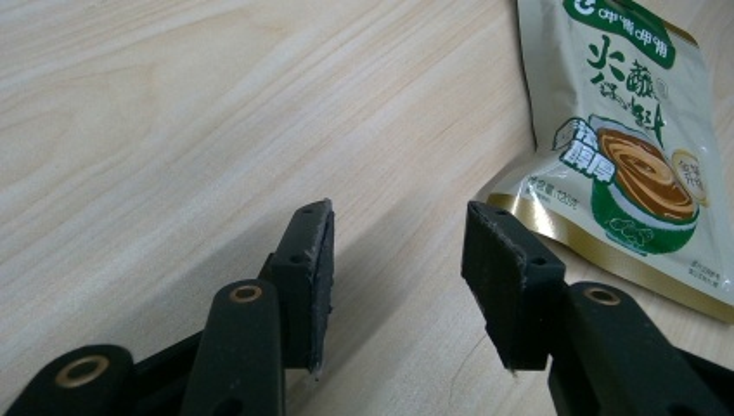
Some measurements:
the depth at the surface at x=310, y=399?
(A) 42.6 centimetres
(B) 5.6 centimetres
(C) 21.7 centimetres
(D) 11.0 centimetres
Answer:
(D)
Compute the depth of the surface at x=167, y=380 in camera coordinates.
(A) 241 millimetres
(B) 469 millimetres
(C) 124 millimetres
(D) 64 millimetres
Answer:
(D)
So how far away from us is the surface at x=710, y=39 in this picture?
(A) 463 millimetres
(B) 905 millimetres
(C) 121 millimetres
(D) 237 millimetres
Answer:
(D)
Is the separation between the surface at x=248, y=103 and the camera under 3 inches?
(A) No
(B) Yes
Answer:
(A)
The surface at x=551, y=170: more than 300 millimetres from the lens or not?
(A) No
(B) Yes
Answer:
(A)
